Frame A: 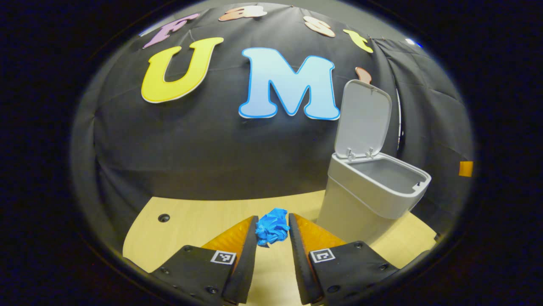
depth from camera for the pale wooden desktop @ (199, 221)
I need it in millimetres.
396 millimeters

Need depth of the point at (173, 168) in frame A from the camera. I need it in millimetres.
419 millimeters

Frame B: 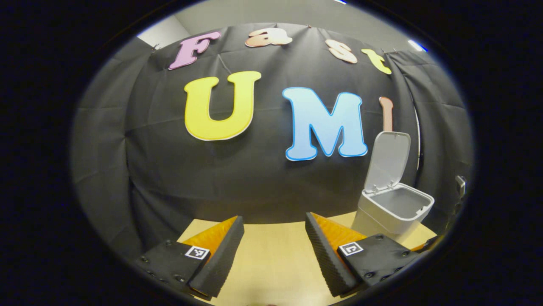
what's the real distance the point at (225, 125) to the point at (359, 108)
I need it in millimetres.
610 millimeters

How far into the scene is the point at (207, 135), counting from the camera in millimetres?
487 millimeters

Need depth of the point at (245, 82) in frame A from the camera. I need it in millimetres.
393 millimeters

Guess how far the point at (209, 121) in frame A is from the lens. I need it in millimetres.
407 millimeters

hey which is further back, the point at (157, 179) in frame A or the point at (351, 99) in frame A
the point at (157, 179) in frame A

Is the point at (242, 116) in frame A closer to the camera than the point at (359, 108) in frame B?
yep

